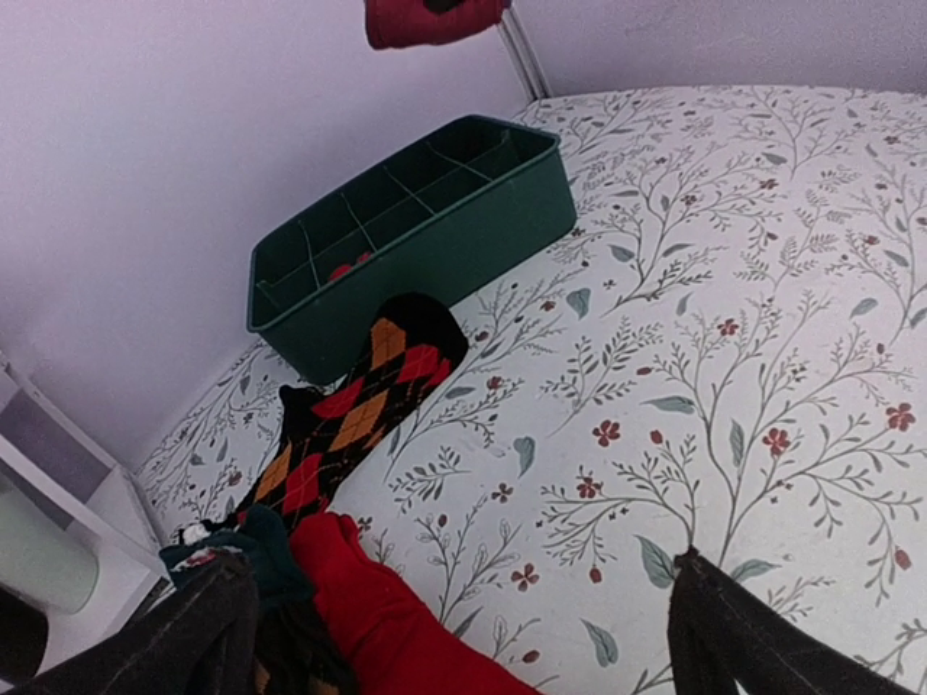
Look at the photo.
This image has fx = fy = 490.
The remaining forward travel before the fingers are even with the sock at column 416, row 343 is 0.280 meters.
Measured sideways from the fingers, the position of the sock at column 416, row 343 is 0.034 meters left.
